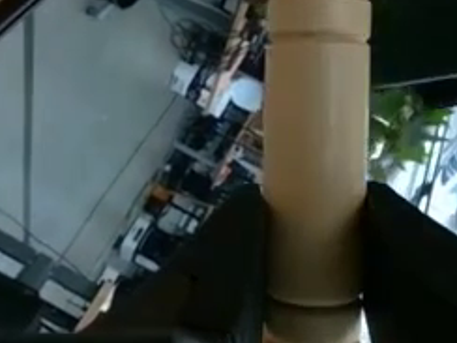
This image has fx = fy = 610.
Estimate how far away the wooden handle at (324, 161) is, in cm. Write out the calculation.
Physical size ≈ 1.6 cm
Opposite edges: (264, 160), (365, 163)
Size in pixels = √((365 − 264)² + (163 − 160)²) = 101 px
Distance = focal length × physical size / size in pixels = 610 × 1.6 / 101 = 9.7 cm
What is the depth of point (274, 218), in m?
0.10
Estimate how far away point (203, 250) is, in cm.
7.8
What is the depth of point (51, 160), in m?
3.74
